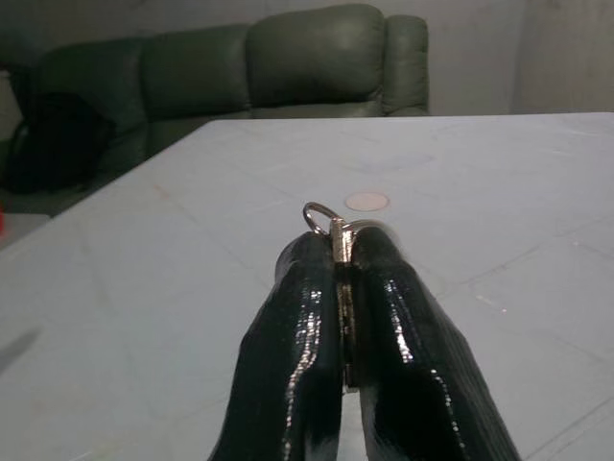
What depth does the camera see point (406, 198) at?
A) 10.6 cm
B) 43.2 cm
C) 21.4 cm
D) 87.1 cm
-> B
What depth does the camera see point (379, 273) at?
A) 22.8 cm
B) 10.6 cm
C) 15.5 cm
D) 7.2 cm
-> D
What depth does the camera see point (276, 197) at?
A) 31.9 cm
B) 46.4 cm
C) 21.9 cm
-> B
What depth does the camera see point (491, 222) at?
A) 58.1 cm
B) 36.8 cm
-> B
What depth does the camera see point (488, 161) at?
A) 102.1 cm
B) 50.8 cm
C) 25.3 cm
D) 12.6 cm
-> B
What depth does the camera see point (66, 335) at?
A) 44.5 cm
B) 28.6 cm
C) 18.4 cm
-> B
